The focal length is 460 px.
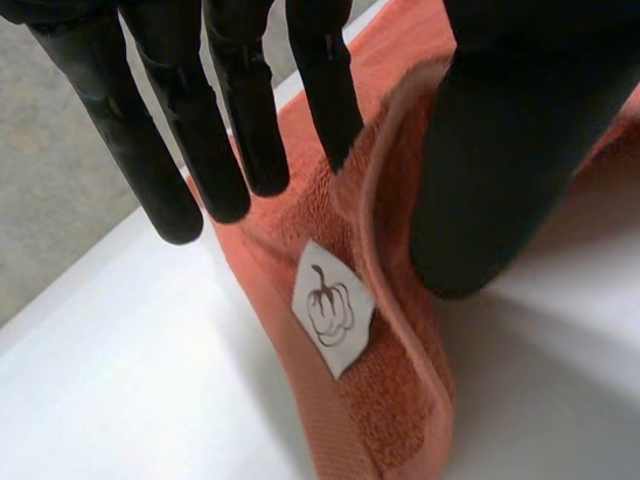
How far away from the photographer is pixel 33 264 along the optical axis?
23.41 inches

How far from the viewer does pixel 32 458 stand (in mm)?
286

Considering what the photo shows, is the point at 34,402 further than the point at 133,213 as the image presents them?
No

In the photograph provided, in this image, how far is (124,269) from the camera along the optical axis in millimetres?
465

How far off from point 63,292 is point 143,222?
0.404 feet

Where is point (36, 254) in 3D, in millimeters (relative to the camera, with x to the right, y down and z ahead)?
(-373, 19, 593)

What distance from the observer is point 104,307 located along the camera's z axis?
16.23 inches

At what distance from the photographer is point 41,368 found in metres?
0.391

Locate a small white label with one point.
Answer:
(334,307)

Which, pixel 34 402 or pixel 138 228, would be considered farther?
pixel 138 228

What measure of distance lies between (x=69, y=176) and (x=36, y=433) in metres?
0.379

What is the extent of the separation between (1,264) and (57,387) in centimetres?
32.6

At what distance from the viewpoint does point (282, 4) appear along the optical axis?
65.2 centimetres

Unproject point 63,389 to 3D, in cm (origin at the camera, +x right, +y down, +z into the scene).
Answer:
(-19.1, 11.2, 33.3)

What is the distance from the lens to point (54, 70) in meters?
0.556

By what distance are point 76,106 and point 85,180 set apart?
9.3cm

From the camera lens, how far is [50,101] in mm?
562
